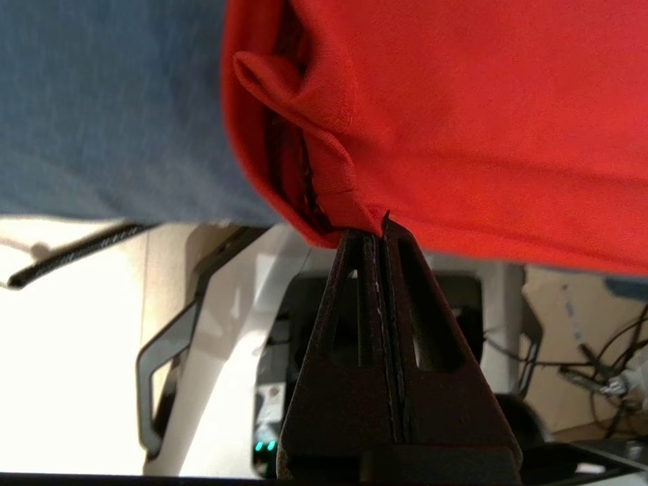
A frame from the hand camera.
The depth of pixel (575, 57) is 0.13m.
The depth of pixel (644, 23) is 0.13m.
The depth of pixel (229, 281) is 0.50m.
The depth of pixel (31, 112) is 0.13m.
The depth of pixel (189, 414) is 0.53m.
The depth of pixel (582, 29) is 0.13m.
